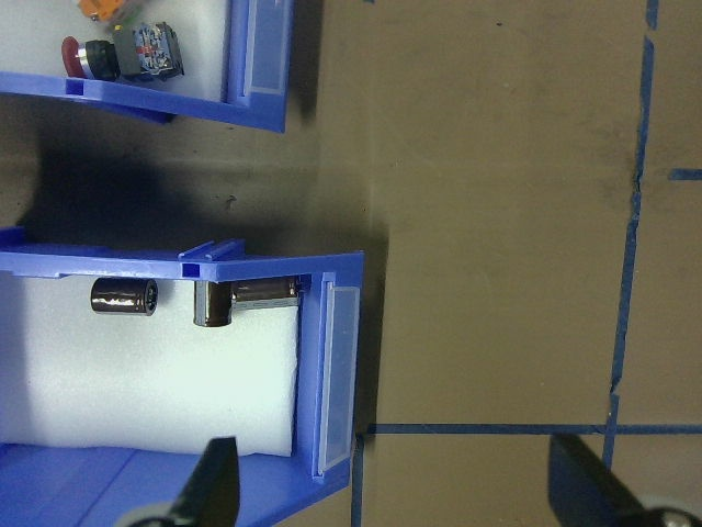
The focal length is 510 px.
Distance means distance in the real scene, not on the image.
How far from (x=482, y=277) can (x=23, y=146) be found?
1.347 ft

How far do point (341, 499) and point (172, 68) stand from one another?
0.403m

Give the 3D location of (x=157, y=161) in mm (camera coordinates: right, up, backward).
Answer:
(-169, 86, -433)

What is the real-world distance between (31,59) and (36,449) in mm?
315

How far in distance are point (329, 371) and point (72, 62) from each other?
0.294m

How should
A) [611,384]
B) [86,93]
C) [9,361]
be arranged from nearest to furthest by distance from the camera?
1. [86,93]
2. [9,361]
3. [611,384]

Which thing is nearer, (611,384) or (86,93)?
(86,93)

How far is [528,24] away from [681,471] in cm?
44.0

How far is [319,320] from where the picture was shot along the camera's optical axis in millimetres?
390

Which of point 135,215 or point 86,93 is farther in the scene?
point 135,215

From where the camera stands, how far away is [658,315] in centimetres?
46.3

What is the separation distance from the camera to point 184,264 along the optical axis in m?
0.309

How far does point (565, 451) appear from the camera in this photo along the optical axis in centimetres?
13.4

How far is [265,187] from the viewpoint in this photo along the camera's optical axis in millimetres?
438

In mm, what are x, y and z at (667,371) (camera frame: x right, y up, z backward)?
(291, -101, -471)

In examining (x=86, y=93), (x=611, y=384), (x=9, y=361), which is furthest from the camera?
(x=611, y=384)

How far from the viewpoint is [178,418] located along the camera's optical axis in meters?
0.430

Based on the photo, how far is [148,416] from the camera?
42.9 centimetres

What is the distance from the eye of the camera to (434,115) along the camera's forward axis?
1.419 feet

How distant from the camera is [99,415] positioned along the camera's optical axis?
428 millimetres

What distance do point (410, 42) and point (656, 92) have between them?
8.50 inches

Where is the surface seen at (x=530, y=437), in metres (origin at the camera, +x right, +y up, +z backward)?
(0.165, -0.165, -0.478)
